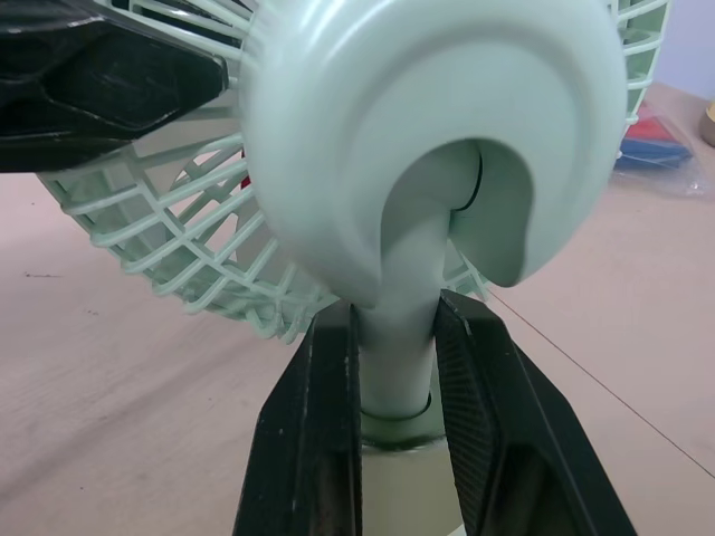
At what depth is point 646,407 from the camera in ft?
0.712

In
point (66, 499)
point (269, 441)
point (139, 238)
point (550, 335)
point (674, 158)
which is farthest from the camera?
point (674, 158)

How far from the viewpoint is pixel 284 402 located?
6.4 cm

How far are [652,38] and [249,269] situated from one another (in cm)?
9.6

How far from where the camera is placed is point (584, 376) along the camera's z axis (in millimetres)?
231

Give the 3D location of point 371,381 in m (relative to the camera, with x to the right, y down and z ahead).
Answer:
(0.003, 0.025, 0.096)

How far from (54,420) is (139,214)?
7.77 inches

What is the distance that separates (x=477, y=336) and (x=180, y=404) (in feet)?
0.665

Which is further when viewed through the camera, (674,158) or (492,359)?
(674,158)

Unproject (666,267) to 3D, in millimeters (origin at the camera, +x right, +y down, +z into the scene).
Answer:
(204, 0, 288)

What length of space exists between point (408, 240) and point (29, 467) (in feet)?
0.768

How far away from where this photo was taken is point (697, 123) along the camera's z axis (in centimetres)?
39.9

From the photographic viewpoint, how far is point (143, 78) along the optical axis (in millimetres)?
66

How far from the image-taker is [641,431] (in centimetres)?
20.8

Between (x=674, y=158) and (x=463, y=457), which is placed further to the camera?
(x=674, y=158)

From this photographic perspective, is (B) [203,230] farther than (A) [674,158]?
No

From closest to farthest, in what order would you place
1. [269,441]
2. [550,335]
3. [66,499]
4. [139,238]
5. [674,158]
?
[269,441], [139,238], [66,499], [550,335], [674,158]

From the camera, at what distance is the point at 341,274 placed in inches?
2.48

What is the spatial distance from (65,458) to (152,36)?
0.725ft

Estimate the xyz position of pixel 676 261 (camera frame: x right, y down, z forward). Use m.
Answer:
(0.213, -0.004, 0.291)

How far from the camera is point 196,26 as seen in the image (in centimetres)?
7.2

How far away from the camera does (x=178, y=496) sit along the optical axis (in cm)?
19.5

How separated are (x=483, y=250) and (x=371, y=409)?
0.048 metres
